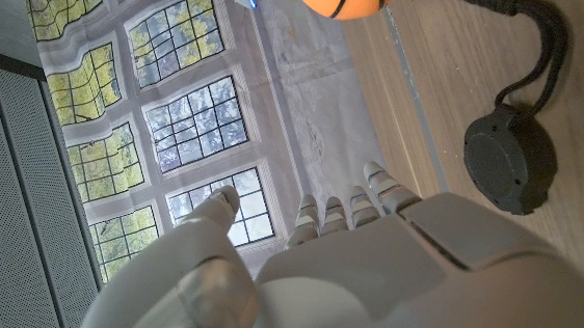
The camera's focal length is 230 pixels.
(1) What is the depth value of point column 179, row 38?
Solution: It's 650 mm away.
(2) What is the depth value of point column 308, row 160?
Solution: It's 575 mm away.
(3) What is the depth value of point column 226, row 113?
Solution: It's 612 mm away.
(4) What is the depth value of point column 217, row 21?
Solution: It's 631 mm away.
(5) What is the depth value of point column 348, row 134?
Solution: It's 565 mm away.
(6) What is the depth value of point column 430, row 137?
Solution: It's 287 mm away.
